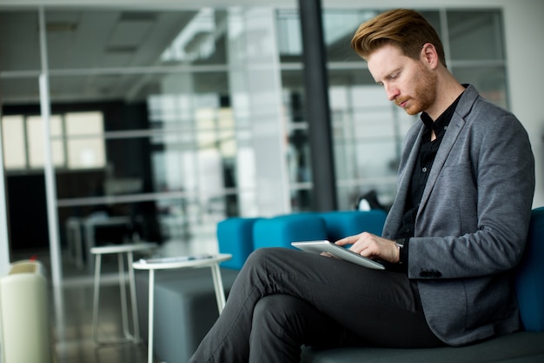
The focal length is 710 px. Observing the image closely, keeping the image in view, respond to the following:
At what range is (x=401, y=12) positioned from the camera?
217 centimetres

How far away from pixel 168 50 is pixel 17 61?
2097 mm

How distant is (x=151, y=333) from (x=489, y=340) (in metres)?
1.91

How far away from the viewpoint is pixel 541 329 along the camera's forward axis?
2166mm

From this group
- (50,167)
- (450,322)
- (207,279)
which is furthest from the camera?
(50,167)

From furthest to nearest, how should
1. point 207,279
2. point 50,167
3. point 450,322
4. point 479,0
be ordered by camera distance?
point 479,0 → point 50,167 → point 207,279 → point 450,322

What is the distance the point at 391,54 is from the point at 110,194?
8382 mm

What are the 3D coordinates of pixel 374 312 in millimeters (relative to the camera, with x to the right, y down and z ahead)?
(300, 383, 2072)

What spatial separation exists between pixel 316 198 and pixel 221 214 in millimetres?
3100

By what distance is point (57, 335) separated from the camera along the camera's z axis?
551cm

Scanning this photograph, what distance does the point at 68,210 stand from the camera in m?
9.78

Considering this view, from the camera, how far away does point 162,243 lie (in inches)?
410

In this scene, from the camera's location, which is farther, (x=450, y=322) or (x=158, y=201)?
(x=158, y=201)

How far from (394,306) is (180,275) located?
2645mm

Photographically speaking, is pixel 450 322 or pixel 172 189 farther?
pixel 172 189

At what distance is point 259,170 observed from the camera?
411 inches

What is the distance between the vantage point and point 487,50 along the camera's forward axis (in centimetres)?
1167

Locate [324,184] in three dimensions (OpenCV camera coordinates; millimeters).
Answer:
(559, 37, 7492)

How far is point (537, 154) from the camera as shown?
11.6 metres

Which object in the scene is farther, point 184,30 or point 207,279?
point 184,30

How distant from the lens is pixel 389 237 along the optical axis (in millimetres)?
2379

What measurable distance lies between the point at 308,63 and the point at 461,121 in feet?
18.2

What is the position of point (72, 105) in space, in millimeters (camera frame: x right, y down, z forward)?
(-2809, -1065, 9930)
